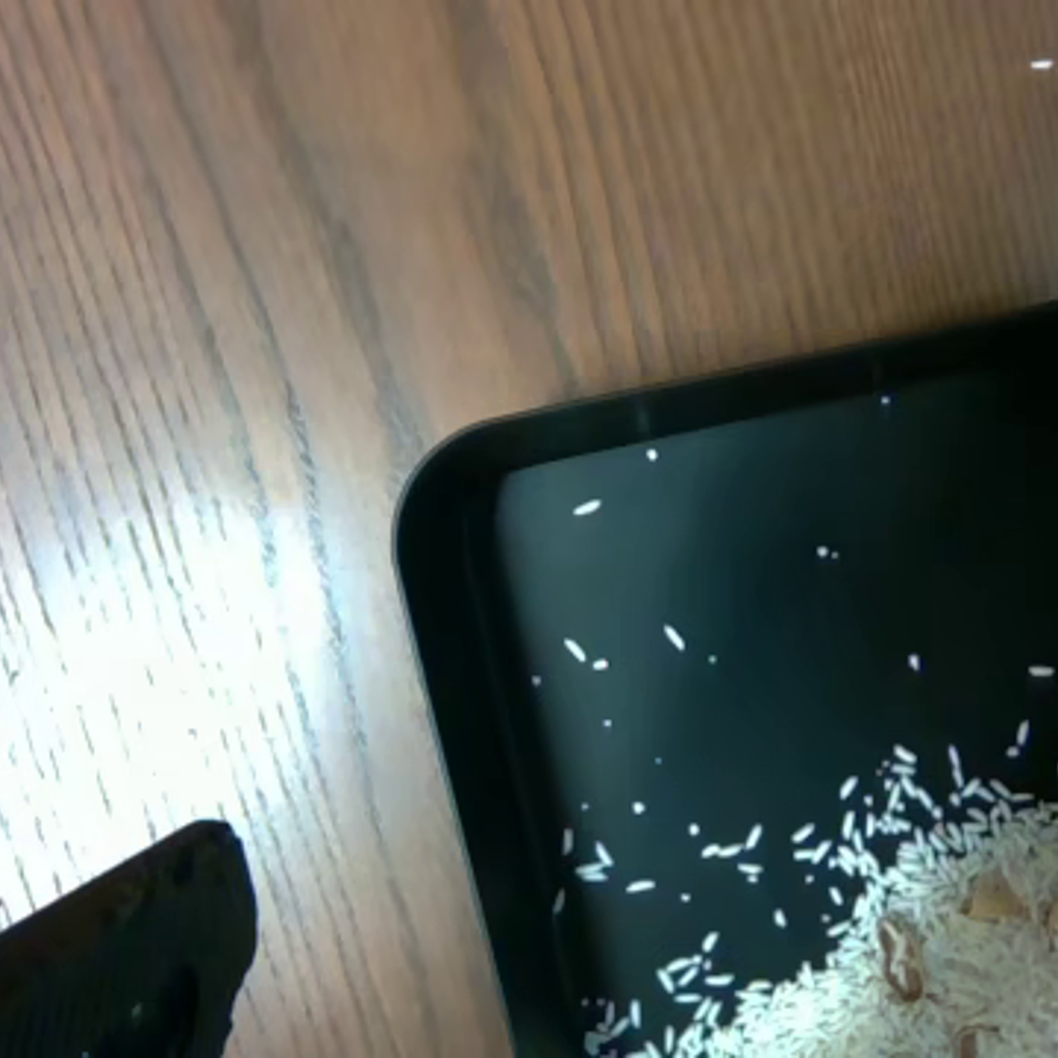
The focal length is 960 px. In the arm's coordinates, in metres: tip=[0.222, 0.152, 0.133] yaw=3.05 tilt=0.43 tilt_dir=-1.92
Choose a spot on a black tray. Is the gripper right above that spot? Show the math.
Black tray: pixel (1012, 456)
Spot straight below the gripper: (585, 642)
Offset right in the image ≈ 0.109 m
Offset up in the image ≈ 0.047 m
Image right, in the arm's axes = (cos(yaw), sin(yaw)) = (cos(3.05), sin(3.05)) = (-0.996, 0.091)
Image up, in the arm's axes = (-sin(yaw), cos(yaw)) = (-0.091, -0.996)
Move = offset right * image right + offset up * image up = 0.109 * (-0.996, 0.091) + 0.047 * (-0.091, -0.996) = (-0.113, -0.037) m
Target = tip + move = (0.222, 0.152) + (-0.113, -0.037) = (0.109, 0.115) m
Length of the move = sqrt((-0.113)^2 + (-0.037)^2) = 0.119 m
Lined up (within 0.02 m)? 0.119 >= 0.02, so no
